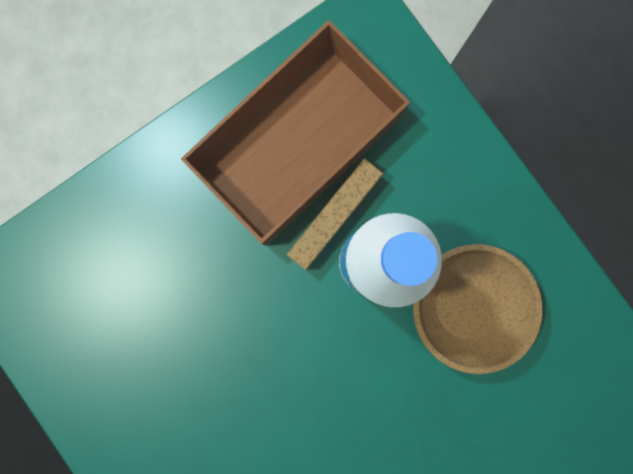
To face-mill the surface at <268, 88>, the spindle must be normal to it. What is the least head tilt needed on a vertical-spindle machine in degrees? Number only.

89

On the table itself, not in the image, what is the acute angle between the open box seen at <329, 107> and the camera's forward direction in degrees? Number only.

47

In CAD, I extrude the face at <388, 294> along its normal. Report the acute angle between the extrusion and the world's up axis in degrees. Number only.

65

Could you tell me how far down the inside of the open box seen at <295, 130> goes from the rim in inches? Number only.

1.8

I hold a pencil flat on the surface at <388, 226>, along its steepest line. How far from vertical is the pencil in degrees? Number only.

25

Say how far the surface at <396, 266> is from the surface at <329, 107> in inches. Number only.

9.6

